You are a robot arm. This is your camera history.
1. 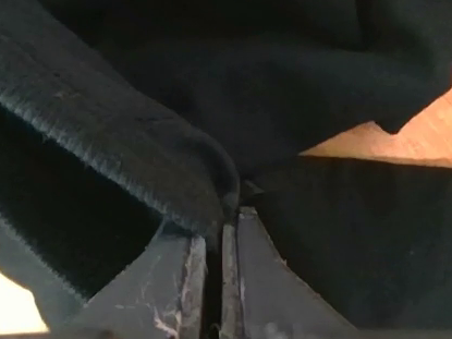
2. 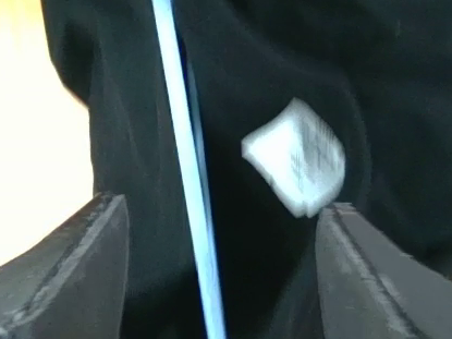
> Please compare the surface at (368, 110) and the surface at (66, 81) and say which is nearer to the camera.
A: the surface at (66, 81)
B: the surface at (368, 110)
B: the surface at (368, 110)
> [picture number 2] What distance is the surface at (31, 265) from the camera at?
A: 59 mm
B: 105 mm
B: 105 mm
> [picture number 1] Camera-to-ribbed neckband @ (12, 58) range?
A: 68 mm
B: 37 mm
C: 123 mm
C: 123 mm
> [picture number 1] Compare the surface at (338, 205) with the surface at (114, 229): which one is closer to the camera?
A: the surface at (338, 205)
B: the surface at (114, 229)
B: the surface at (114, 229)
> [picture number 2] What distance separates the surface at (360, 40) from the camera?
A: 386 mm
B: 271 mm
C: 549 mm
A: 386 mm
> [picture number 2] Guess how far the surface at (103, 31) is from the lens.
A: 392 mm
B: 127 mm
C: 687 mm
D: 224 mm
A: 392 mm
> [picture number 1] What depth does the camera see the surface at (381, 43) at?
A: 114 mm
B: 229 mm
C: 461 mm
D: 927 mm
B: 229 mm
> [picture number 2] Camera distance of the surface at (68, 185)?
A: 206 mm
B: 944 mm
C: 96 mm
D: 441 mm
D: 441 mm
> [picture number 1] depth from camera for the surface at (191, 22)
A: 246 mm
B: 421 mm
A: 246 mm
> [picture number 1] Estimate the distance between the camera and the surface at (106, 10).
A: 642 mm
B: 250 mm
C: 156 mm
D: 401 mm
B: 250 mm
